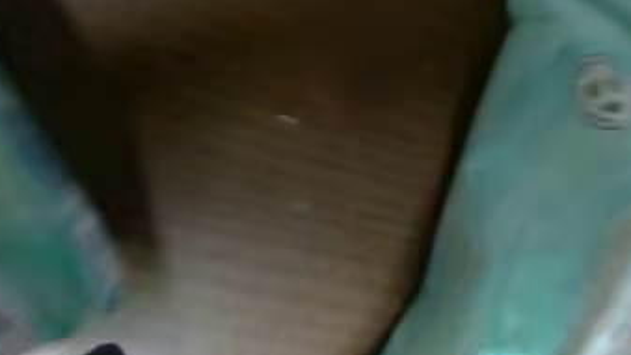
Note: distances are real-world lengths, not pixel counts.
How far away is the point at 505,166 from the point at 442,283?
3.0 cm

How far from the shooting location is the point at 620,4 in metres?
0.11

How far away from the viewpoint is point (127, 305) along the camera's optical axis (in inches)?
5.11

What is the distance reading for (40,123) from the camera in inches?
4.67

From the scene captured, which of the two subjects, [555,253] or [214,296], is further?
[214,296]

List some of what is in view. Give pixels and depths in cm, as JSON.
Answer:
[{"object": "pale green packet", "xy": [624, 261], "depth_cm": 10.9}]

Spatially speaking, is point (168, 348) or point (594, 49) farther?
point (168, 348)

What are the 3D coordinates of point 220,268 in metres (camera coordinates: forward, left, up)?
(0.132, 0.019, -0.019)

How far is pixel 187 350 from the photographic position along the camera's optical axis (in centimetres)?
13.4

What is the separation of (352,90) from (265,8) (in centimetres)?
2.4

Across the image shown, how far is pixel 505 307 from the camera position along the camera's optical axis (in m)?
0.11

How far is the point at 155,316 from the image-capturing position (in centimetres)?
13.2

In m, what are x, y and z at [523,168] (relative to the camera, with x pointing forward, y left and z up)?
(0.116, -0.042, 0.002)

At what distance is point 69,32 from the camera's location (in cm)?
11.6

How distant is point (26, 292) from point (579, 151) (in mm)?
98

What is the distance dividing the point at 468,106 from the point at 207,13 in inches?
2.31

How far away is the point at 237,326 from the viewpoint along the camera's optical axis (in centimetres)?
13.5
